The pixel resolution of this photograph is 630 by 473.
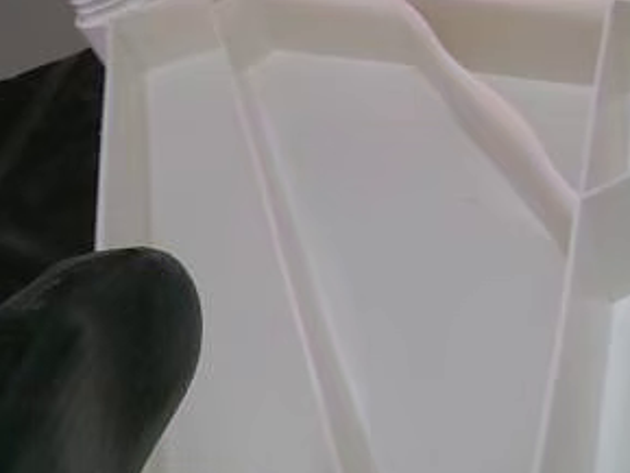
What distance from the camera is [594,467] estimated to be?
0.137 m

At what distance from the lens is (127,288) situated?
0.298 ft

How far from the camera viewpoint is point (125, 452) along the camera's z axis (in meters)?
0.088

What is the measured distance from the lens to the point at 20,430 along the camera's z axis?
0.218 feet

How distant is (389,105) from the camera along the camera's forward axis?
10.32 inches

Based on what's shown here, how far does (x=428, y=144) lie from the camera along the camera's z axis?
0.762 ft

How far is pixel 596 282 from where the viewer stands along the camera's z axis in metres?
0.161

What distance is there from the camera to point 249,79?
31.8cm

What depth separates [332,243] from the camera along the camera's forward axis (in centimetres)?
20.8
